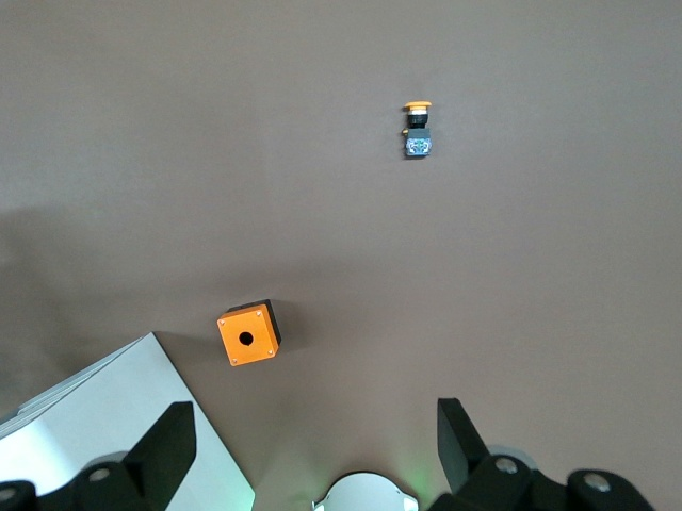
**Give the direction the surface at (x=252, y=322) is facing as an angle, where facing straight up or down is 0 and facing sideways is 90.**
1 degree

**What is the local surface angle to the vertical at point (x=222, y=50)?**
90 degrees

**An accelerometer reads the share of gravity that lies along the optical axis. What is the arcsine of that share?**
80 degrees

